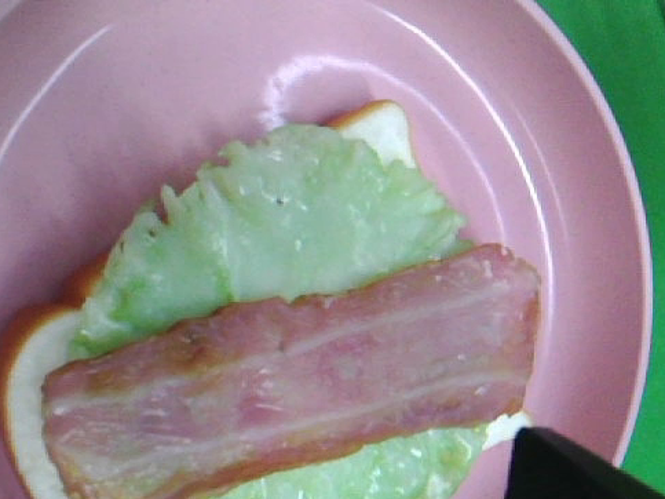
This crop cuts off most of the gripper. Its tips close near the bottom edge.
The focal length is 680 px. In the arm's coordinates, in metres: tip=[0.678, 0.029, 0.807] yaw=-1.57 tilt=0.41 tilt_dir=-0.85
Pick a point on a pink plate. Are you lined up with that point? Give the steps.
Pink plate: pixel (62, 109)
Spot straight below the gripper: (186, 413)
Offset right in the picture ≈ -0.027 m
Offset up in the picture ≈ 0.072 m
Picture right, in the arm's axes = (cos(yaw), sin(yaw)) = (cos(-1.57), sin(-1.57)) = (0.001, -1.000)
Picture up, in the arm's axes = (-sin(yaw), cos(yaw)) = (1.000, 0.001)
Move = offset right × picture right + offset up × picture up = -0.027 × (0.001, -1.000) + 0.072 × (1.000, 0.001) = (0.072, 0.027) m
Target = tip + move = (0.678, 0.029) + (0.072, 0.027) = (0.750, 0.056) m
Distance to move = √(0.072² + 0.027²) = 0.077 m
Lined up (within 0.02 m)? 0.077 ≥ 0.02, so no
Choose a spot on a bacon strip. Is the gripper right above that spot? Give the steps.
Bacon strip: pixel (255, 389)
Spot straight below the gripper: (186, 413)
Offset right in the picture ≈ 0.017 m
Offset up in the picture ≈ 0.005 m
Picture right, in the arm's axes = (cos(yaw), sin(yaw)) = (cos(-1.57), sin(-1.57)) = (0.001, -1.000)
Picture up, in the arm's axes = (-sin(yaw), cos(yaw)) = (1.000, 0.001)
Move = offset right × picture right + offset up × picture up = 0.017 × (0.001, -1.000) + 0.005 × (1.000, 0.001) = (0.005, -0.017) m
Target = tip + move = (0.678, 0.029) + (0.005, -0.017) = (0.683, 0.012) m
Distance to move = √(0.005² + (-0.017)²) = 0.018 m
Lined up (within 0.02 m)? 0.018 < 0.02, so yes
